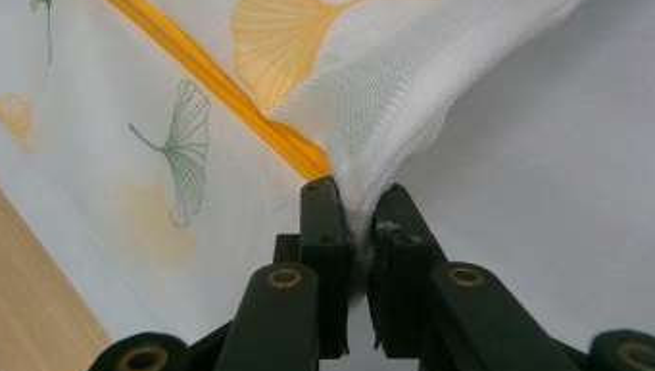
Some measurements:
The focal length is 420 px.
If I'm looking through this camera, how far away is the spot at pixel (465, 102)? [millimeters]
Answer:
Estimated at 146 mm.
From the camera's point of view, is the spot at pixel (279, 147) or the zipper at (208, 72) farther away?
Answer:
The more distant is the zipper at (208, 72).
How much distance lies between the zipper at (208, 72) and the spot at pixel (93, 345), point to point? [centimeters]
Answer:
Around 13.4 cm.
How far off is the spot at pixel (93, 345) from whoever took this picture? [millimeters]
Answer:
187 mm from the camera.
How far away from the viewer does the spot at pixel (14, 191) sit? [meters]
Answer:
It's roughly 0.217 m from the lens.
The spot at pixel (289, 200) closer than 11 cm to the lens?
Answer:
No
